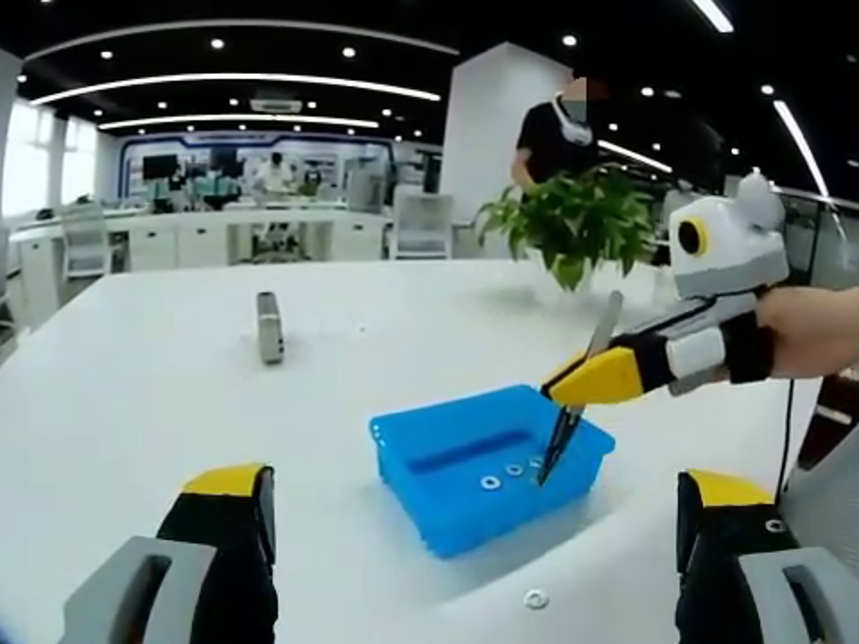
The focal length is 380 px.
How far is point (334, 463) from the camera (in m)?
0.287
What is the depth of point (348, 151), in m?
4.867
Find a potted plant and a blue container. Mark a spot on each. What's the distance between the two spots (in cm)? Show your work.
Potted plant: pixel (585, 221), depth ≈ 71.8 cm
Blue container: pixel (442, 451), depth ≈ 31.6 cm
Gap in the image plane ≈ 36.7 cm
Depth gap = 71.8 − 31.6 = 40.2 cm
Distance = √(gap in the image plane² + depth gap²) = √(36.7² + 40.2²) = 54.4 cm
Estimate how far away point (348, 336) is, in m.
0.569
